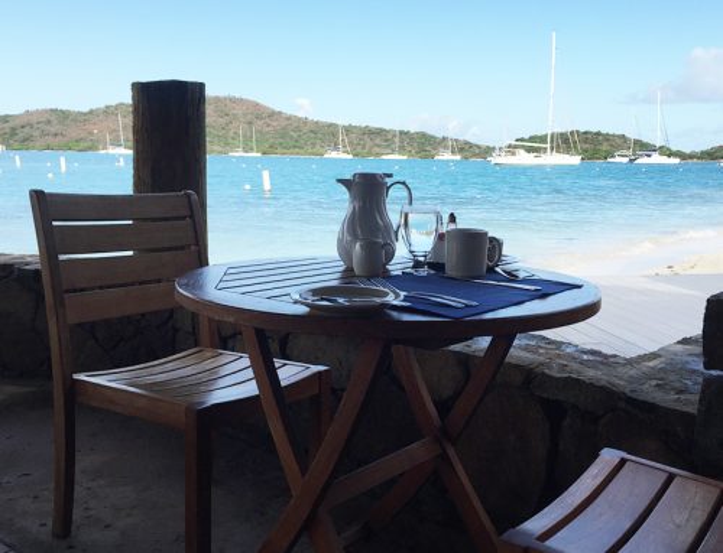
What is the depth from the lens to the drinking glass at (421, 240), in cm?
166.2
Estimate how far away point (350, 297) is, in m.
1.17
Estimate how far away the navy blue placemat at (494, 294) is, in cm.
132.3
